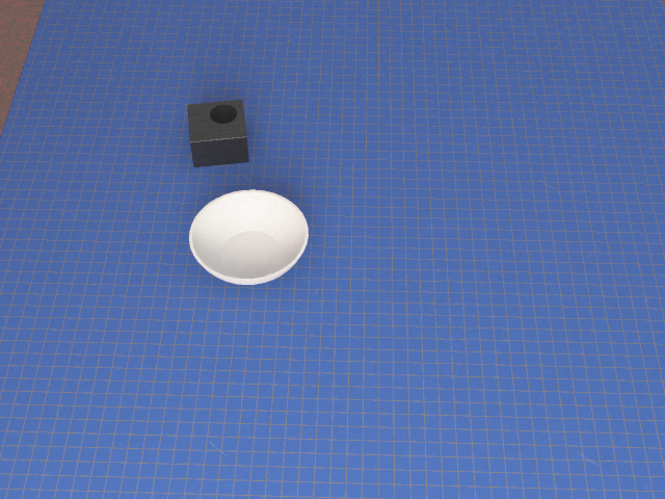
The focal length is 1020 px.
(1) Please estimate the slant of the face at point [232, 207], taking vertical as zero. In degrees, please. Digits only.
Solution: 31
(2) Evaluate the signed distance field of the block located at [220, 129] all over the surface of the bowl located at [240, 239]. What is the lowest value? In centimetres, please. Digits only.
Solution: 7
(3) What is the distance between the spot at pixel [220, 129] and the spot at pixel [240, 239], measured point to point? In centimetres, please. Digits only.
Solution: 13
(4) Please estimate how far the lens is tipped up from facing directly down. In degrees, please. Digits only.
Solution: 39
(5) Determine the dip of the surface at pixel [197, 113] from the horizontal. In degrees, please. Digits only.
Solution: 0
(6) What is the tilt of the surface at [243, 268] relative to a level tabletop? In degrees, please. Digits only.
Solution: 0
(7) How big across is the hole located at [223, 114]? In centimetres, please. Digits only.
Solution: 3
